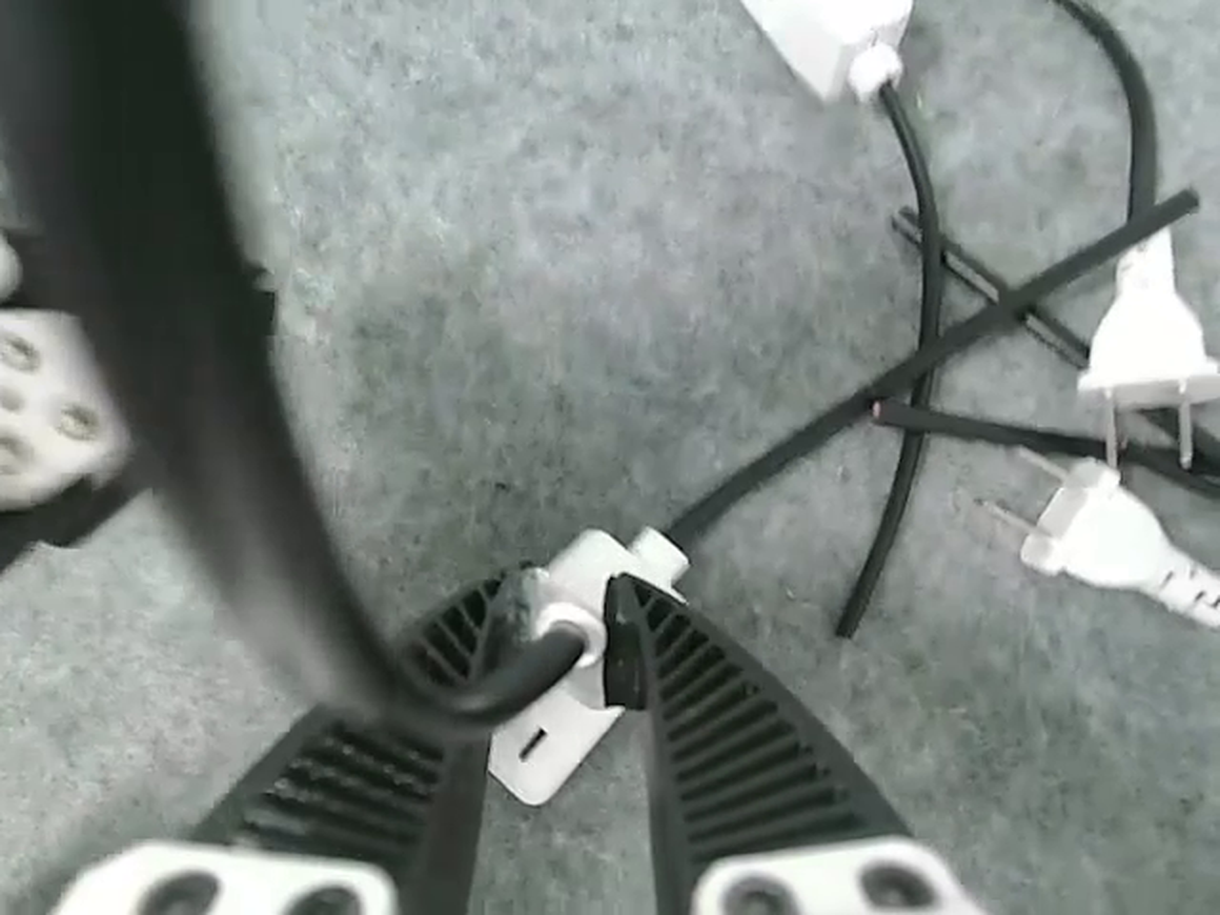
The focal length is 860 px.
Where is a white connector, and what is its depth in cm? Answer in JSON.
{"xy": [1095, 534], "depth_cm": 17.7}
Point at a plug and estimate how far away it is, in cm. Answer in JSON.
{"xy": [820, 37], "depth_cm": 20.2}
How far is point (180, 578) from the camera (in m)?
0.214
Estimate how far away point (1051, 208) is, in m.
0.203
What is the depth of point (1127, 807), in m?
0.175
